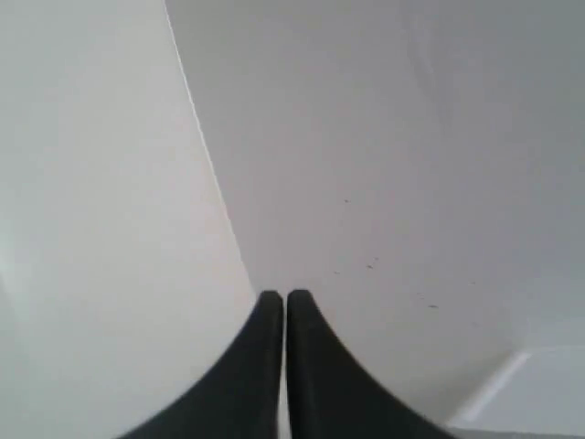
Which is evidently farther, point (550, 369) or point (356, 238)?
point (356, 238)

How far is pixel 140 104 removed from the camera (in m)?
1.033

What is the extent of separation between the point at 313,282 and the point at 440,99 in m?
0.485

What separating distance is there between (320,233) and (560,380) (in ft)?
1.695

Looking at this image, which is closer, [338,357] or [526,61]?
[338,357]

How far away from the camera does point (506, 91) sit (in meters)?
0.693

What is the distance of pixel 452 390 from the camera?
0.836 meters

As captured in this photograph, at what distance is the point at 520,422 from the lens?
1.689 ft

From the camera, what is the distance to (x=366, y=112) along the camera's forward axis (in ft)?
2.831

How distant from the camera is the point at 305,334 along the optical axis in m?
0.092

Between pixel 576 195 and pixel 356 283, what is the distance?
0.440 meters

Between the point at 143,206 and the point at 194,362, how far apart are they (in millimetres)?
369

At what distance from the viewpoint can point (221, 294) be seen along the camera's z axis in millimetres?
1110

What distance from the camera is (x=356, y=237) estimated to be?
92.7cm

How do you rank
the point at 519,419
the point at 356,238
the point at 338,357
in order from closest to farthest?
the point at 338,357
the point at 519,419
the point at 356,238

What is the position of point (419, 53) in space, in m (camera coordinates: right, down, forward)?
(0.220, -0.252, 0.778)

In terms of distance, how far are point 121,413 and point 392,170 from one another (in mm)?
708

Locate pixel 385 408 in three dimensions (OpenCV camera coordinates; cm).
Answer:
(1.4, 3.1, 6.7)

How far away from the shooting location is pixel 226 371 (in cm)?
7.7

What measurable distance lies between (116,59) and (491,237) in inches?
32.86

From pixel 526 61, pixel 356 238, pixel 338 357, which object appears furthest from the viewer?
pixel 356 238

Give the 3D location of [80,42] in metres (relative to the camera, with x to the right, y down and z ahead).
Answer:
(-0.433, -0.325, 0.936)

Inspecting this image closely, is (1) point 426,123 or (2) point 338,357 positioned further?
(1) point 426,123
